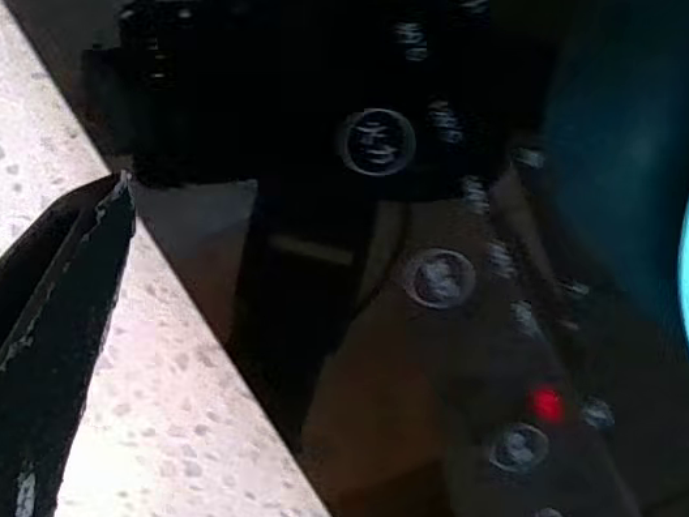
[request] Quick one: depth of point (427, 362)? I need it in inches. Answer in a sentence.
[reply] Point (427, 362) sits about 6.7 in away.
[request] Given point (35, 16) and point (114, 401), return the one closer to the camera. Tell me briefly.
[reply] Looks like point (35, 16).
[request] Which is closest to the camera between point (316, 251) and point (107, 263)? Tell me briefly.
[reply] point (107, 263)
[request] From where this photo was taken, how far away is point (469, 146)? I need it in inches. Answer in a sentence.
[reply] I'd say 5.9 in.
